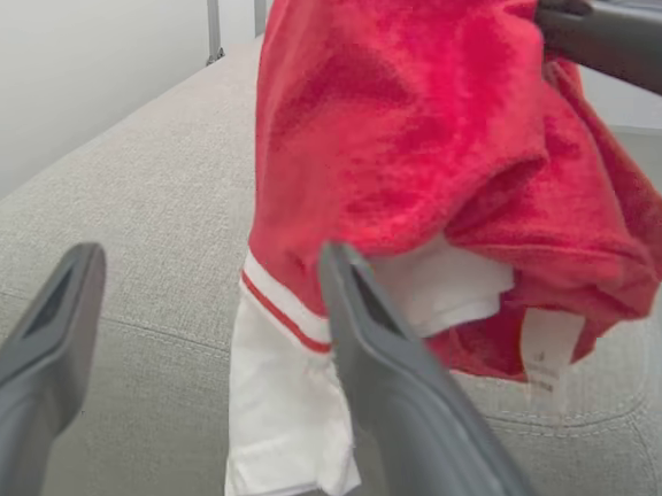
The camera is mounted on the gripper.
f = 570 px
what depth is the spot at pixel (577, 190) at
5.9 inches.
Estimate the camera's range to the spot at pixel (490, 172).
5.4 inches.
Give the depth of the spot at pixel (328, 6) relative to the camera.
5.5 inches.
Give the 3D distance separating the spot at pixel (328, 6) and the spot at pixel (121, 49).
40.7 inches.
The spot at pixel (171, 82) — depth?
49.2 inches.
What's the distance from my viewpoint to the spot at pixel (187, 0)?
49.3 inches.
